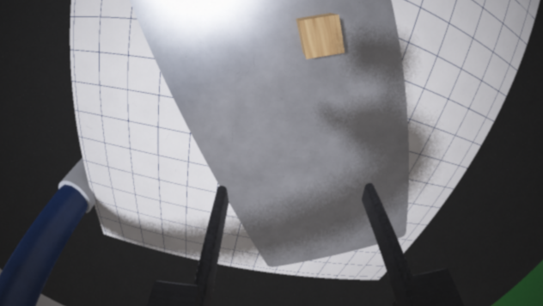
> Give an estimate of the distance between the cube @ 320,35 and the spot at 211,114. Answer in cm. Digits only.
18
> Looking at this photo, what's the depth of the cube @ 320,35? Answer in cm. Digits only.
26
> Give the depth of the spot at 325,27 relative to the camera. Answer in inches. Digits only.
10
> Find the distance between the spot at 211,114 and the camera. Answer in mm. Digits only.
358
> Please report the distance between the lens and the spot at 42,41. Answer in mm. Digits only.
853
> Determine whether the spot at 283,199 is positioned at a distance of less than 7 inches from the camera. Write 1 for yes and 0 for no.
0
